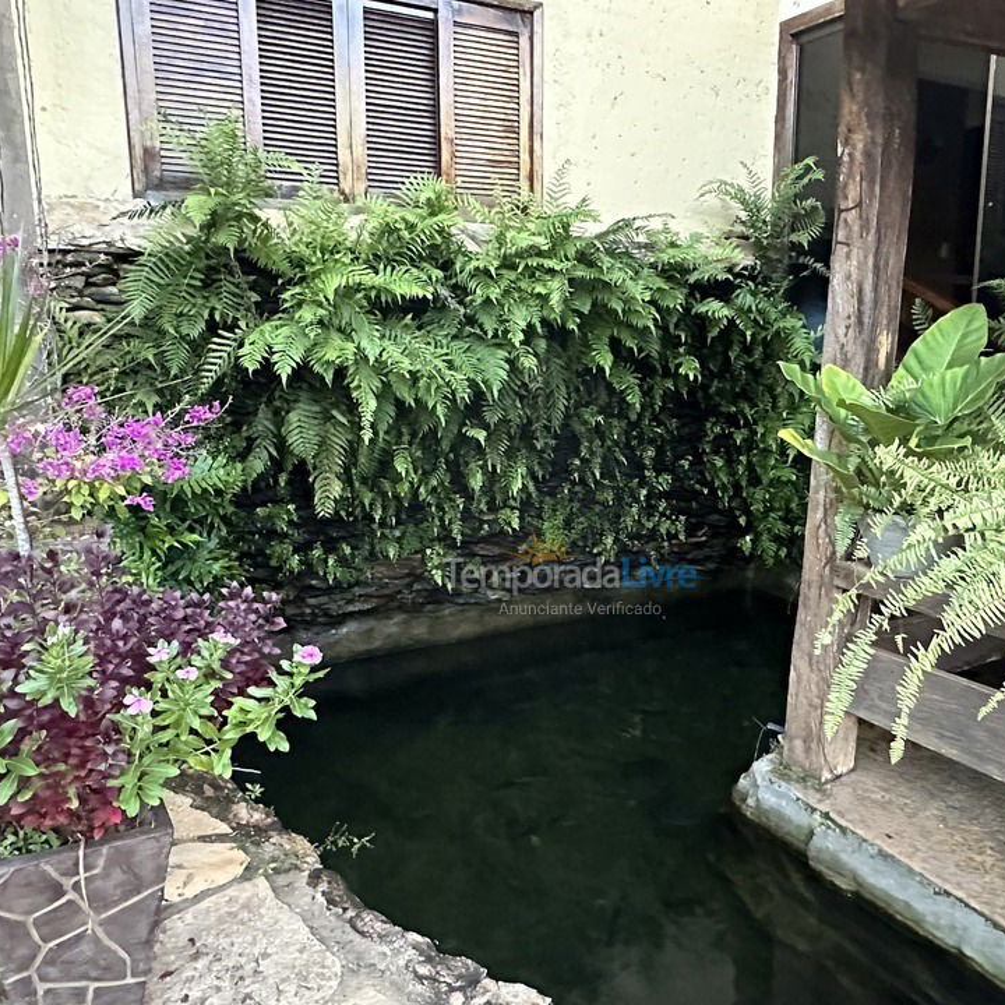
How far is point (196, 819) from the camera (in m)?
2.449
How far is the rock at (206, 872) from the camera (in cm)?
222.3
